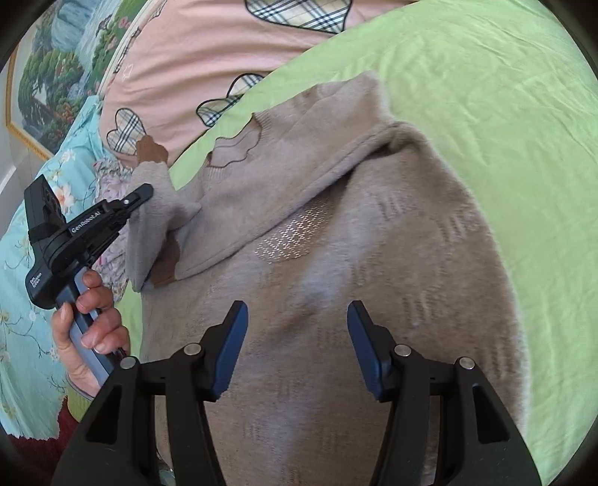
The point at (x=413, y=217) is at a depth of 127 mm.
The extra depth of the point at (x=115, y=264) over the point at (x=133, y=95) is 144 mm.
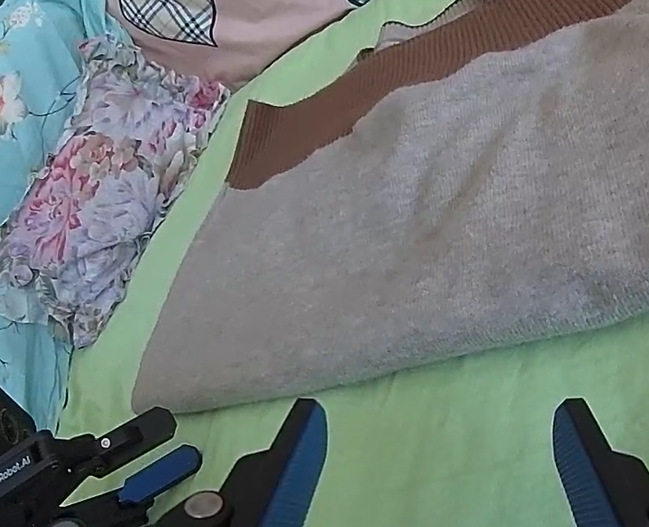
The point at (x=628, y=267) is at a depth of 139 mm.
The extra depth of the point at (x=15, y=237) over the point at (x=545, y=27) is 343 mm.
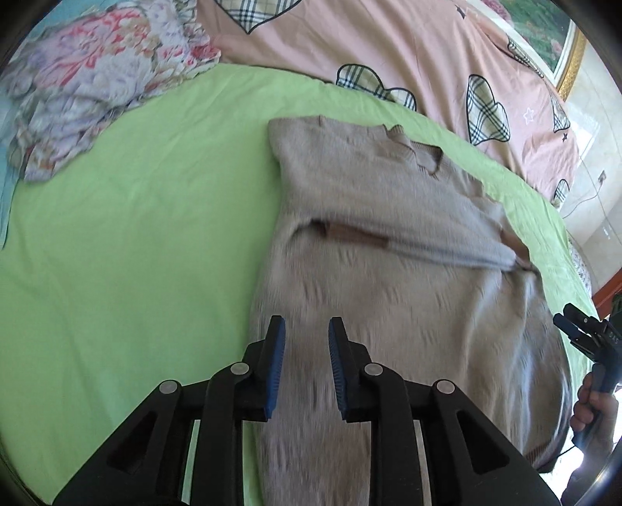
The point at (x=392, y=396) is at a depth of 62 mm.
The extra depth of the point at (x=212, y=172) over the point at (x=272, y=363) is 131 mm.
